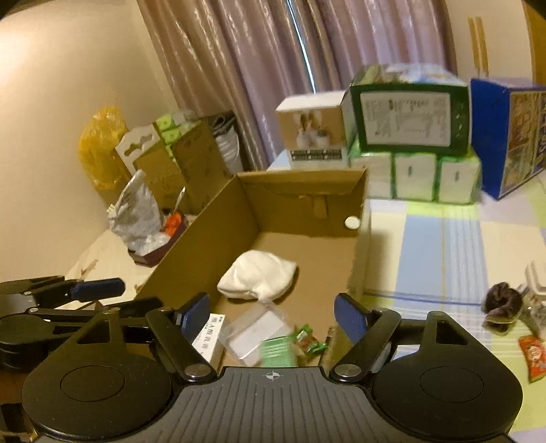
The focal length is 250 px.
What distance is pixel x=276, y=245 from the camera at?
44.9 centimetres.
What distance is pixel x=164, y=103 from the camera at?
168.0 centimetres.
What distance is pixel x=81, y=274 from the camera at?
112.4 centimetres.
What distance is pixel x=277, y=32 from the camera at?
109.1 centimetres.
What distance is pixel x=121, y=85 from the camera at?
130.8 centimetres.
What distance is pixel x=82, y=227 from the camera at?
125.6 centimetres.
